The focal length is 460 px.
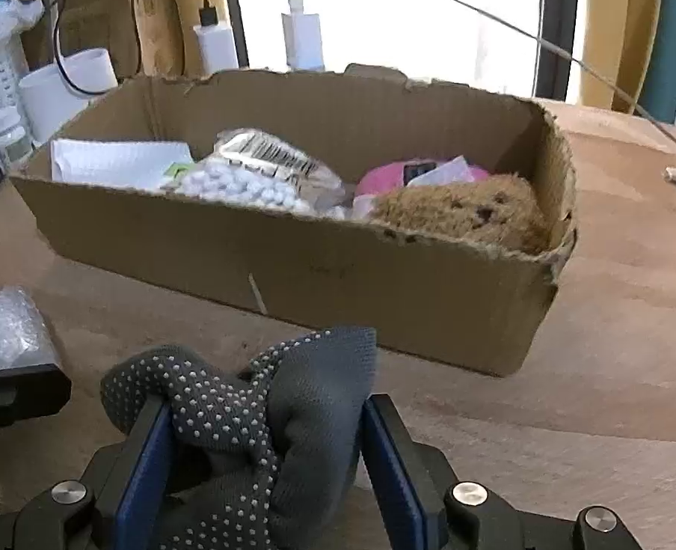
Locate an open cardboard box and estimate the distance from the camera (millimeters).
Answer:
[274, 265], 169 millimeters

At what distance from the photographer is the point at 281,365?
0.399ft

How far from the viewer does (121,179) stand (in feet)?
0.79

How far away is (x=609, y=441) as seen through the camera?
14.9cm

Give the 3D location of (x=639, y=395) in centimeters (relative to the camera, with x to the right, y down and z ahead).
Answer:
(13.2, 4.9, 16.2)

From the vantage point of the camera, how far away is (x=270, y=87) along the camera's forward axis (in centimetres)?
25.4

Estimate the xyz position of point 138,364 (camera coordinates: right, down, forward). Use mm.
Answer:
(-54, 25, 115)

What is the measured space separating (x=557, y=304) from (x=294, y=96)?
0.18 meters

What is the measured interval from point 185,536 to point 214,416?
30 mm

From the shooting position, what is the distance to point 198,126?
0.940ft

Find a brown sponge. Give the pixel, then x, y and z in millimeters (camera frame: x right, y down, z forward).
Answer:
[461, 212], at (46, -23, 167)

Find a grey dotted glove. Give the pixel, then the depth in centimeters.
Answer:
(243, 453), 10.1 centimeters

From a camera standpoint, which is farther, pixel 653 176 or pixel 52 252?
pixel 653 176

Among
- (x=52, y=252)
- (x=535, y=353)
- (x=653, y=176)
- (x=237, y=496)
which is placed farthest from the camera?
(x=653, y=176)

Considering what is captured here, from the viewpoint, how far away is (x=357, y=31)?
4.729 ft

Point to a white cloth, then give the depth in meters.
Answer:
[117,162], 0.242 meters

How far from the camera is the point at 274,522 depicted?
9.4cm

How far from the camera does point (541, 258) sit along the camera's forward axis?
127mm

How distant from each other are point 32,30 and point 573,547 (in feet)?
1.81

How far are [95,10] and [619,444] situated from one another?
20.90 inches

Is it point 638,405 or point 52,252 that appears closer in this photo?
point 638,405
